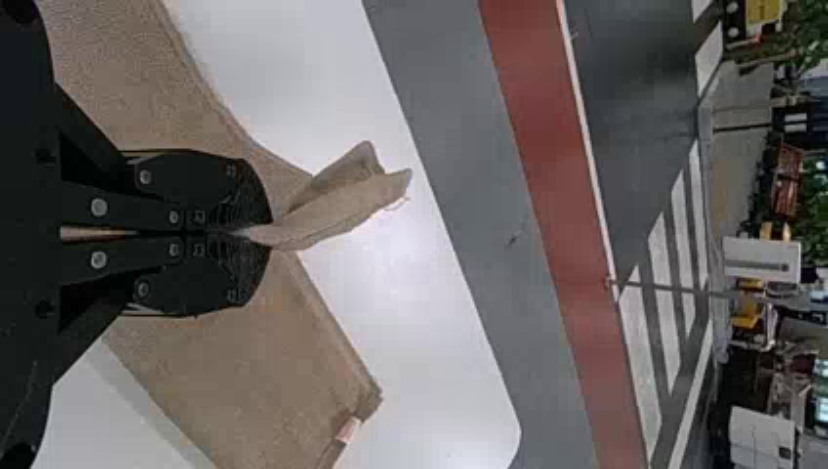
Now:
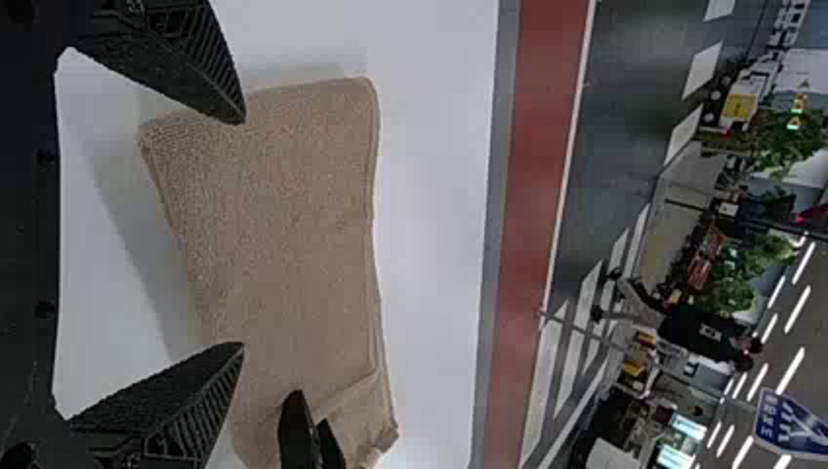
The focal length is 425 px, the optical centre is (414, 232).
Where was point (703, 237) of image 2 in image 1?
[777, 159]
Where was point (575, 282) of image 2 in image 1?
[639, 240]
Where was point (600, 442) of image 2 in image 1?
[737, 411]
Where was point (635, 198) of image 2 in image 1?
[677, 139]
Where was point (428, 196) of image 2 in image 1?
[307, 111]
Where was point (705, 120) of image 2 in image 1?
[730, 35]
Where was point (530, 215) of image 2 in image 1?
[559, 184]
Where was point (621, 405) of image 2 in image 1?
[748, 366]
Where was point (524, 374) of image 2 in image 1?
[616, 353]
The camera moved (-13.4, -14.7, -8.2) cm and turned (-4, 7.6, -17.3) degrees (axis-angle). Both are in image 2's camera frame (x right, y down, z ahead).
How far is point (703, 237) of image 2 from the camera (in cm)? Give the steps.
Same point in image 1: (777, 159)
Lens distortion: small
Without the rotation = (777, 159) rotated by (4, -7.6, 17.3) degrees = (700, 231)
Shift in y = 231 - 237 = -6 px, too small to triangulate
Depth by eye ~ 964.9 cm
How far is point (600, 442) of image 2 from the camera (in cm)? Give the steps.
Same point in image 1: (737, 411)
Lens distortion: small
Without the rotation = (737, 411) rotated by (4, -7.6, 17.3) degrees = (594, 436)
Shift in x = 594 - 600 = -6 px, too small to triangulate
Depth by eye ~ 736.4 cm
